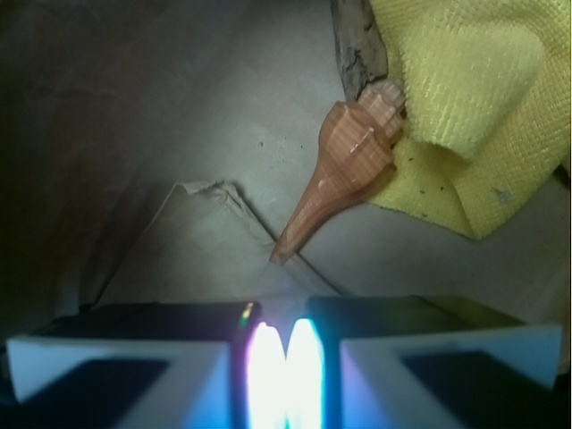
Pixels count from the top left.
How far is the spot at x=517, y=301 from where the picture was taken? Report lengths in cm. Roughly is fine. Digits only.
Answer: 12
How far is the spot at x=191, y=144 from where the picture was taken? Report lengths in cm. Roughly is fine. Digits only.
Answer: 14
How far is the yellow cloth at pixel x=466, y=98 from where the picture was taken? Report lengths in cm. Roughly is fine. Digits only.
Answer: 8
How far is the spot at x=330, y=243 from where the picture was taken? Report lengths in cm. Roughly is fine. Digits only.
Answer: 13
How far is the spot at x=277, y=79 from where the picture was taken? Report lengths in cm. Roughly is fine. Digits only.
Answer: 13
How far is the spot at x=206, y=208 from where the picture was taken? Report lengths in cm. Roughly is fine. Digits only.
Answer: 14
